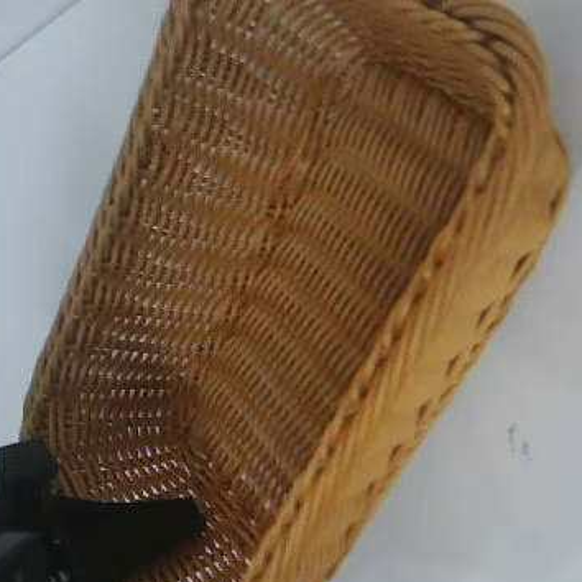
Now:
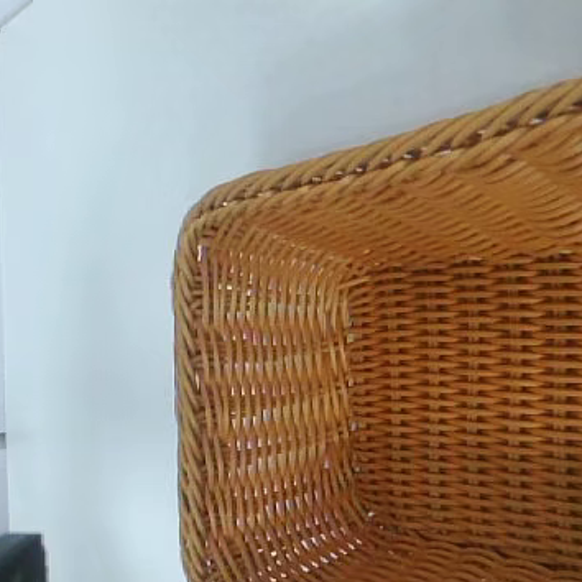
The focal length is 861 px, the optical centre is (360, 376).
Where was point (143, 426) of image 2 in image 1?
hidden
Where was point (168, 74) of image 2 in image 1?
hidden
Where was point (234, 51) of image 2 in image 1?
hidden
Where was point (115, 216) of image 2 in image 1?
hidden
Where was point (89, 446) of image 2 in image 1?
hidden
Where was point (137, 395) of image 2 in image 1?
hidden
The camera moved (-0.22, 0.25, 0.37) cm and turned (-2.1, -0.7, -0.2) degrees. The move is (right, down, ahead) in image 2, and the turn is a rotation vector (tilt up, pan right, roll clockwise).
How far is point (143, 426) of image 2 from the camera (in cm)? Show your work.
Same point in image 1: hidden, so can't triangulate
Estimated depth ≈ 58.6 cm
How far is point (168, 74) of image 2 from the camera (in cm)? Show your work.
Same point in image 1: hidden, so can't triangulate
Estimated depth ≈ 54.3 cm
